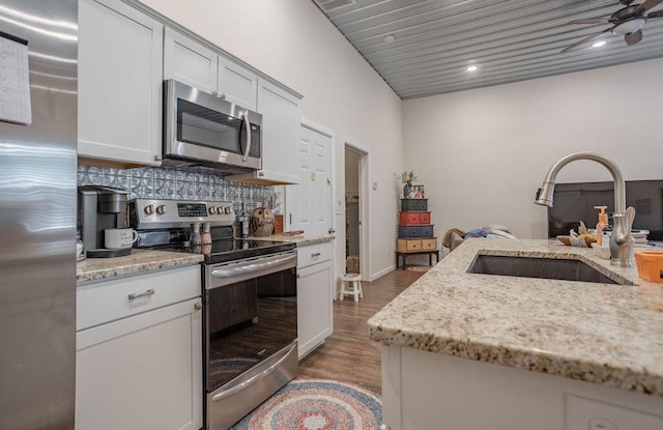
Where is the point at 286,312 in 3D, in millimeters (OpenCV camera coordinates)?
(-286, 619, 2137)

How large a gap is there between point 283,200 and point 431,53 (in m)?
3.50

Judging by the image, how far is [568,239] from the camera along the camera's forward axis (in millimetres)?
1828

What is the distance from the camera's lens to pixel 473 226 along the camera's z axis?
6434 millimetres

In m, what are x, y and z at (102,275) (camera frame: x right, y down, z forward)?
(-0.82, 0.21, 1.20)

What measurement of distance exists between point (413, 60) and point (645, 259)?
16.6 ft

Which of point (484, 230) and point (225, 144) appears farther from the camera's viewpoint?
point (484, 230)

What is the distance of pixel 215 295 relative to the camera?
1.63 meters

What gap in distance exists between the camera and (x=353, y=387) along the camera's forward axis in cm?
215

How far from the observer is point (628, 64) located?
17.8 feet

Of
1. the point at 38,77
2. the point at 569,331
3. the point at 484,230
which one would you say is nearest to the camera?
the point at 569,331

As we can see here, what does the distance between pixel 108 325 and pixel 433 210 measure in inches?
247

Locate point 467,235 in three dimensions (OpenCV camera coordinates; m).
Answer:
(2.09, 0.32, 5.17)

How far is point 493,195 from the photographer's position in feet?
20.6

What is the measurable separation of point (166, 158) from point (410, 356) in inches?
66.8

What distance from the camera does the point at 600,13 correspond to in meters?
4.06

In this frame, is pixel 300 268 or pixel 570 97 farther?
pixel 570 97

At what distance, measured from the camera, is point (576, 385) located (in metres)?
0.46

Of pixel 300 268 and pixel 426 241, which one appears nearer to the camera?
pixel 300 268

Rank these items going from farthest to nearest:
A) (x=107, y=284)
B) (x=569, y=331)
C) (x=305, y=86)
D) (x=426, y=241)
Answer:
1. (x=426, y=241)
2. (x=305, y=86)
3. (x=107, y=284)
4. (x=569, y=331)

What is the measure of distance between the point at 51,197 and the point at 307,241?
1.59 meters

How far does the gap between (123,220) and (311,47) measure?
9.68ft

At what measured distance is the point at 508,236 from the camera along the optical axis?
15.3ft
